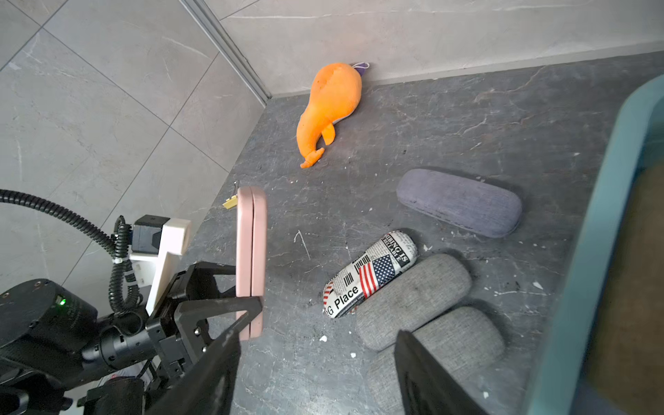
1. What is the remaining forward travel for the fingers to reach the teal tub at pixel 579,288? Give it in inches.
1.6in
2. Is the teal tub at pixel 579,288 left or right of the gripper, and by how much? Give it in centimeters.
Right by 15.0cm
